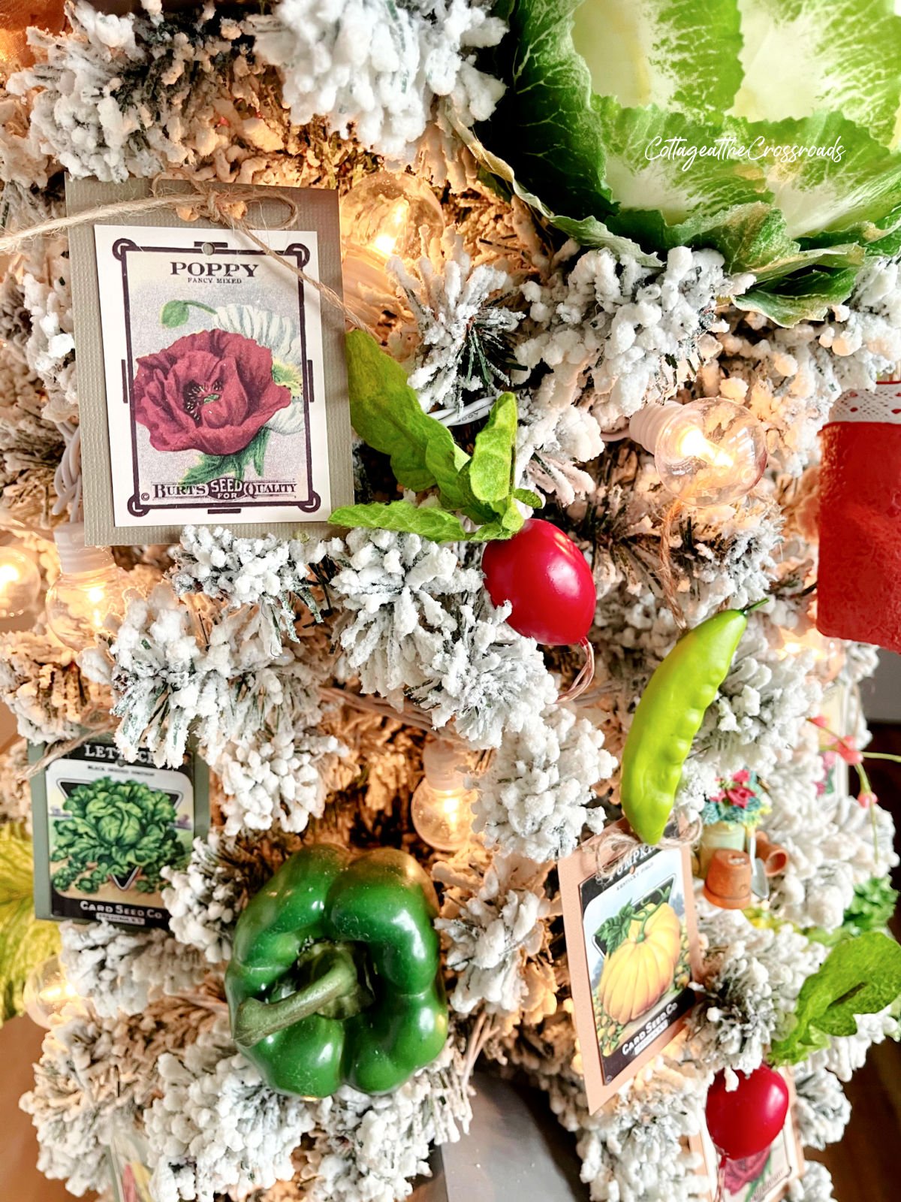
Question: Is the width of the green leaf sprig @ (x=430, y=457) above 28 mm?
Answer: Yes.

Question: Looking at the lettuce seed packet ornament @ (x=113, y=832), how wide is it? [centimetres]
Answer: About 7.2 cm.

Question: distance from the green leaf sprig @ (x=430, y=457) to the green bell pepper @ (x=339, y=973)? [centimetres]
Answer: About 20.5 cm.

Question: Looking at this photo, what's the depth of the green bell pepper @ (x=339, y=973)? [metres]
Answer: About 0.420 m.

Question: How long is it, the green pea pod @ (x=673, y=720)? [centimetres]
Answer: About 8.6 cm.

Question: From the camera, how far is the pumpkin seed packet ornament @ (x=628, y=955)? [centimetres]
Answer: About 45.6 cm.

